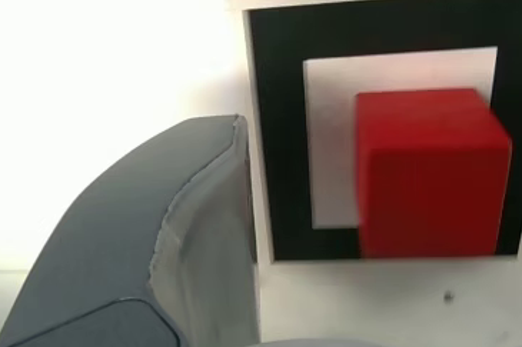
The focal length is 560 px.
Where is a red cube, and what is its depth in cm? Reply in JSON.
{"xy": [434, 150], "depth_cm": 15.5}
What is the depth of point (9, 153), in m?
0.219
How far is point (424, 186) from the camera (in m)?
0.162
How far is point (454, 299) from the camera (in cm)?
23.5
